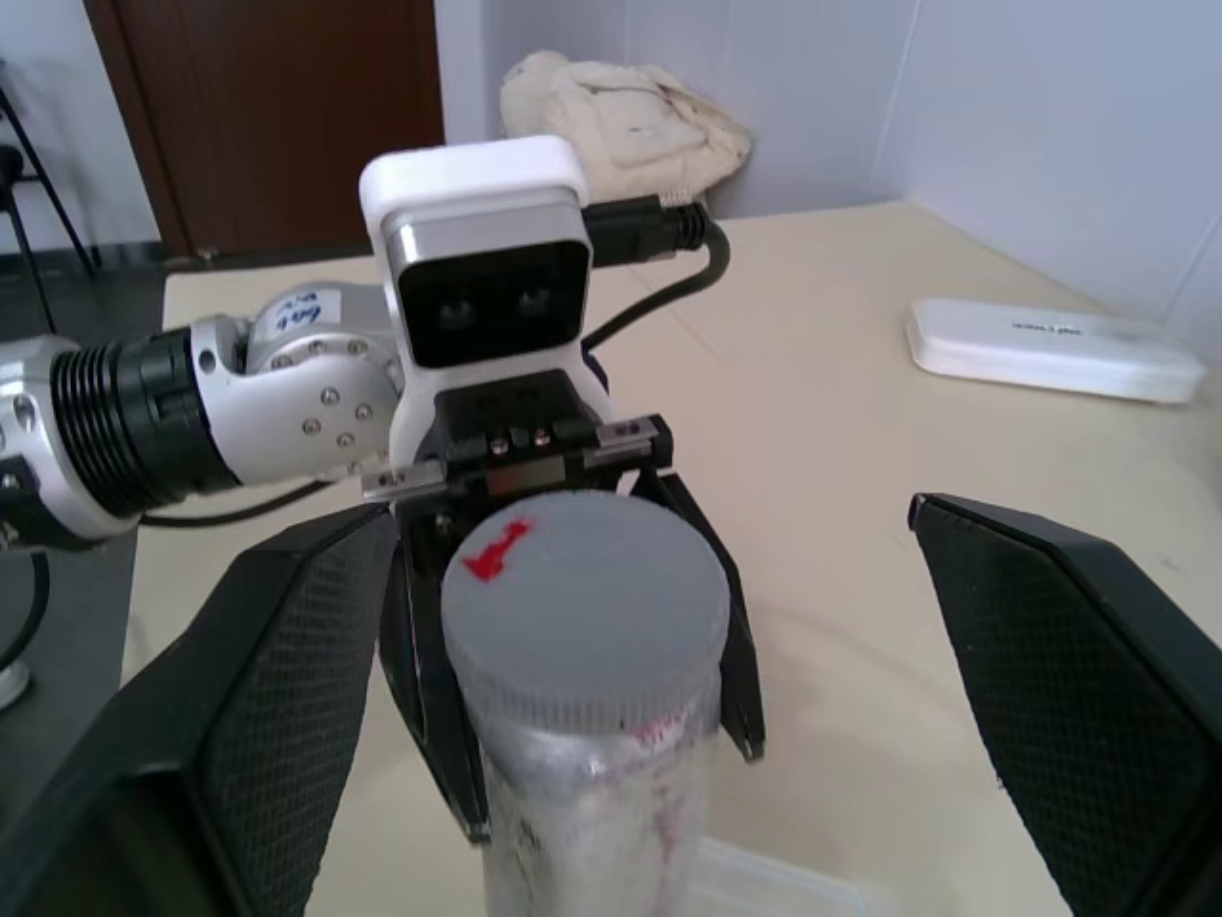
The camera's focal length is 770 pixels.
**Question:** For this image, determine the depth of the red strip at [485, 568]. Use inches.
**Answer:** 5.1in

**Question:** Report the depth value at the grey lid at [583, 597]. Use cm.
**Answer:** 12.4cm

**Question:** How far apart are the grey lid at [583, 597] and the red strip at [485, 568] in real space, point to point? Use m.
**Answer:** 0.018m

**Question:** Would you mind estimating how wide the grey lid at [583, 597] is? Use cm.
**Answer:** 4.6cm

